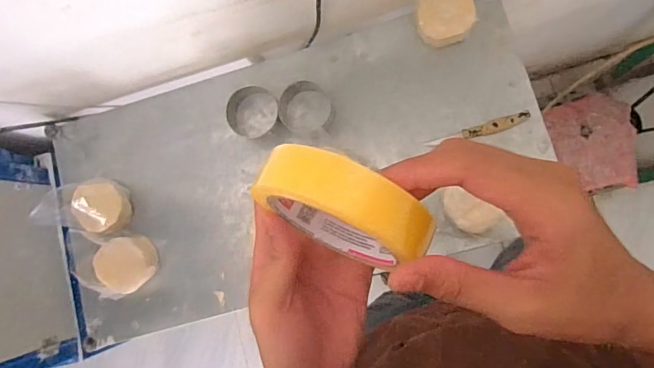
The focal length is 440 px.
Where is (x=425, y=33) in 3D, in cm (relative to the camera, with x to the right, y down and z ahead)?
(15.1, -22.9, 66.5)

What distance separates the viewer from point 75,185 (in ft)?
2.42

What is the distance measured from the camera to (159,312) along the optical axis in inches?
28.50

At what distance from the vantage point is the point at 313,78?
722mm

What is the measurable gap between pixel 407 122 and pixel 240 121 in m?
0.28

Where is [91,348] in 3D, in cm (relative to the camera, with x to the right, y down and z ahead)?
(-37.4, 26.2, 71.5)

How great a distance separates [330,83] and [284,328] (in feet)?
1.69

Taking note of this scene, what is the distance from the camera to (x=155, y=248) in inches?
29.02

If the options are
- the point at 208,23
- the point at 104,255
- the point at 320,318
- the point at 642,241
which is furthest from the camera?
the point at 642,241

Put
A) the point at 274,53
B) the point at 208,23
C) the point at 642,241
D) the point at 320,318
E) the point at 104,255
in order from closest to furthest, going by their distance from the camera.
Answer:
the point at 320,318 → the point at 208,23 → the point at 104,255 → the point at 274,53 → the point at 642,241

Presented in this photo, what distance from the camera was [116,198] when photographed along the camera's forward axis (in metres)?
0.71

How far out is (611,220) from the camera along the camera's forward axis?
1323 millimetres

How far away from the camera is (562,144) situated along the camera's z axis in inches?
44.58

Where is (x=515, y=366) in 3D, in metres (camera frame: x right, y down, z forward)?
(0.145, 0.141, 0.338)

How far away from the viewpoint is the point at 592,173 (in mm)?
1133

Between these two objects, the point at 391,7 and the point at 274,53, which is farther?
the point at 274,53

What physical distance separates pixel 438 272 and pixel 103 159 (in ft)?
2.34

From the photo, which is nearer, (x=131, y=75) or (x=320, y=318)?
(x=320, y=318)

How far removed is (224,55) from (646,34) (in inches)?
43.81

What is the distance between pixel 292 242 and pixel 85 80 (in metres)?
0.64

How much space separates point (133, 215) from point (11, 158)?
268 millimetres

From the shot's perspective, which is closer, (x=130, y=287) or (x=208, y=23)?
(x=208, y=23)

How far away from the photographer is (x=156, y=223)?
0.75m
